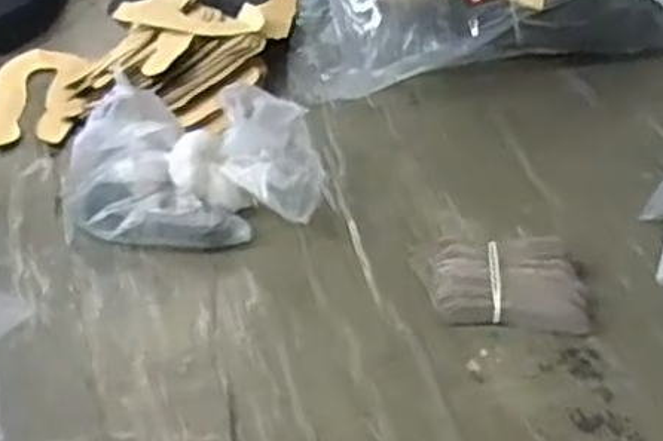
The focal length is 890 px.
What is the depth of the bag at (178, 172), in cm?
62.9
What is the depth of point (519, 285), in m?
0.557
